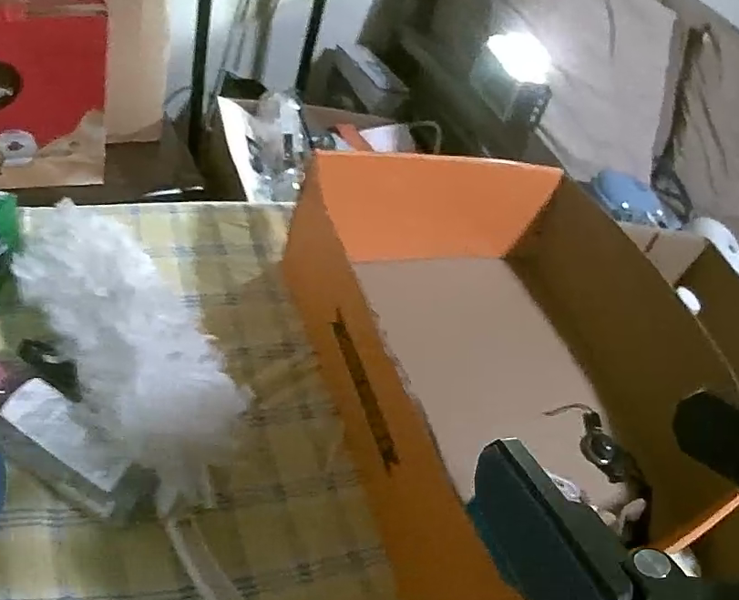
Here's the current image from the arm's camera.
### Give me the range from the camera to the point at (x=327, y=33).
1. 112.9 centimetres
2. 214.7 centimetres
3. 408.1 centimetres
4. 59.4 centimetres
1

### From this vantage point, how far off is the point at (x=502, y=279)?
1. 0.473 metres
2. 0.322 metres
1

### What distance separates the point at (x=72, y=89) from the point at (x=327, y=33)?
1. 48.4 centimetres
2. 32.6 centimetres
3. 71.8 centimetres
3

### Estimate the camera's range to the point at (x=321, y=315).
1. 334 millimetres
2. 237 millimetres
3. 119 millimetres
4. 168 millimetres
1

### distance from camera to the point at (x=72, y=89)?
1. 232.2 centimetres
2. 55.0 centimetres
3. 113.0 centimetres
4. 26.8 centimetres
2

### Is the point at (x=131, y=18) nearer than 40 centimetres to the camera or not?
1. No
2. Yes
1

